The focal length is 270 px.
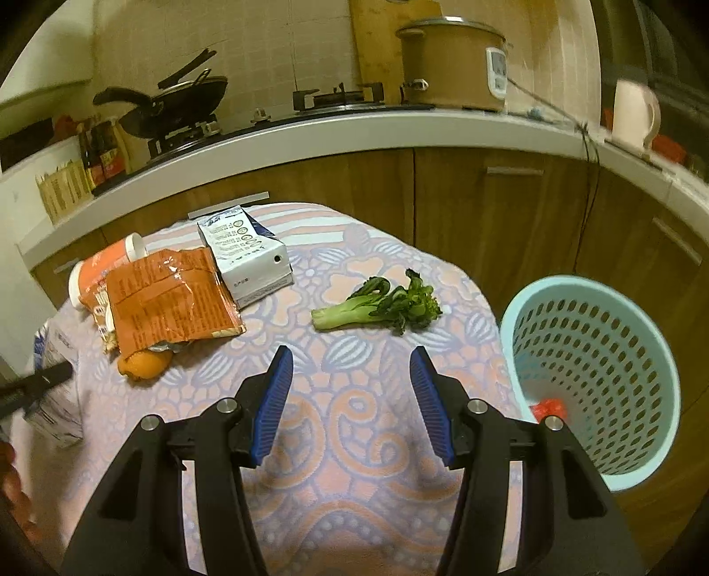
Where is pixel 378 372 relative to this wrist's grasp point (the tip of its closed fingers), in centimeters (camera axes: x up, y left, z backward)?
(-1.6, -1.5, -3.6)

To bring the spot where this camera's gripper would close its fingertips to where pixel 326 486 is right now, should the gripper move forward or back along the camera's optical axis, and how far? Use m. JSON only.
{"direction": "back", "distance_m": 0.019}

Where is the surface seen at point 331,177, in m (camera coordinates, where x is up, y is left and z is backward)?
(0.168, 0.033, -0.390)

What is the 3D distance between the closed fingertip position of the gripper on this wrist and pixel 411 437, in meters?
0.054

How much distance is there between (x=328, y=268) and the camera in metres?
0.246

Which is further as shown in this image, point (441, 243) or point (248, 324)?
point (441, 243)

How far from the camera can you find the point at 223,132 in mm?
427

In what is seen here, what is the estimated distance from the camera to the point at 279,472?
0.116m

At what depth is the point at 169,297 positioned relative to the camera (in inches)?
6.62

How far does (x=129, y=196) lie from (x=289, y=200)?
0.286 meters

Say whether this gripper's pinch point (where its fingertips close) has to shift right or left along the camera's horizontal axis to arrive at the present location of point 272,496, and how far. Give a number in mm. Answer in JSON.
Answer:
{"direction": "left", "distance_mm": 43}

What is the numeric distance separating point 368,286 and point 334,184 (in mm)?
257

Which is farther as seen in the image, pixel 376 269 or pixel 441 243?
pixel 441 243

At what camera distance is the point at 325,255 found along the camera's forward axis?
259 mm

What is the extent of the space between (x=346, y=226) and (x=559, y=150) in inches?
17.93

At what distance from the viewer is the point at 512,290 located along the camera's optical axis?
0.606 m

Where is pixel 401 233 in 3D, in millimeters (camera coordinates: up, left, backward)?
(96, -85, -472)

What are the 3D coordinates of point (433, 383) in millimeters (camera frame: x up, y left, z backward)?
(-34, -29, -91)

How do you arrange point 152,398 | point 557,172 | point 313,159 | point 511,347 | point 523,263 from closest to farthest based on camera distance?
1. point 152,398
2. point 511,347
3. point 313,159
4. point 557,172
5. point 523,263

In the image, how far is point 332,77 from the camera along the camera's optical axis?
71.0cm

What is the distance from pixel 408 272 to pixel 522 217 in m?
0.436

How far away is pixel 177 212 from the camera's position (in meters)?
0.375

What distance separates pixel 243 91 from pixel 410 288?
0.929 m

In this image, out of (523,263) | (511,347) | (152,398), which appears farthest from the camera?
(523,263)

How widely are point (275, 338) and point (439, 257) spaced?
41.0 cm

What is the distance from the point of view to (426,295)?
0.604ft

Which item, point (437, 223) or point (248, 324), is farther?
point (437, 223)
